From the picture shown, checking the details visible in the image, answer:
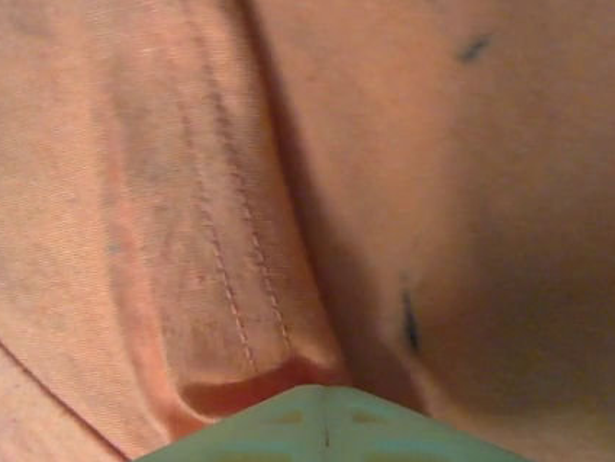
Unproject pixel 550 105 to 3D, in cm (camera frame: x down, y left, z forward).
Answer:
(-1.9, -3.7, 8.6)

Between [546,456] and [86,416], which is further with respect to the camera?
[86,416]

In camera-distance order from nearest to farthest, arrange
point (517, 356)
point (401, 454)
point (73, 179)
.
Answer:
point (401, 454) → point (517, 356) → point (73, 179)

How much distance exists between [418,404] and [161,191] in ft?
0.211

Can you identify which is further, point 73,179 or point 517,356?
point 73,179

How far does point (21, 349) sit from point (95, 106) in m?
0.069

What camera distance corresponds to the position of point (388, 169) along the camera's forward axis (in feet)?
0.324

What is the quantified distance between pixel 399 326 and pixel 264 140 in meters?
0.042

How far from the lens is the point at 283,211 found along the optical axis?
0.107 meters

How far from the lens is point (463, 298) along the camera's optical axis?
98mm

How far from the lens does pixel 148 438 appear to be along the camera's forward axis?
0.442 ft

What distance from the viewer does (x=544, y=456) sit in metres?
0.099

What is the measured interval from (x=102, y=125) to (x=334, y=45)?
0.175 ft

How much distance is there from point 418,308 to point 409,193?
0.021 m

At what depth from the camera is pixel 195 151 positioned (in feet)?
0.358

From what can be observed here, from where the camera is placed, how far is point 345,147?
0.101 meters

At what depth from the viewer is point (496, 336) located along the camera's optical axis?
9.7 cm

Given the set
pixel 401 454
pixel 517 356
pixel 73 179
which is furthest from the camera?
pixel 73 179

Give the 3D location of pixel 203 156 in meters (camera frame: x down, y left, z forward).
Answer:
(-0.014, 0.020, 0.108)

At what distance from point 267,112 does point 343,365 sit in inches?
1.94

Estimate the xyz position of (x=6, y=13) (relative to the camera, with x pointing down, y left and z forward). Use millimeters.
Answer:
(-49, 68, 126)

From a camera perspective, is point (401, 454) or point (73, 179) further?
point (73, 179)

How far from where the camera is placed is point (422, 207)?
0.320ft
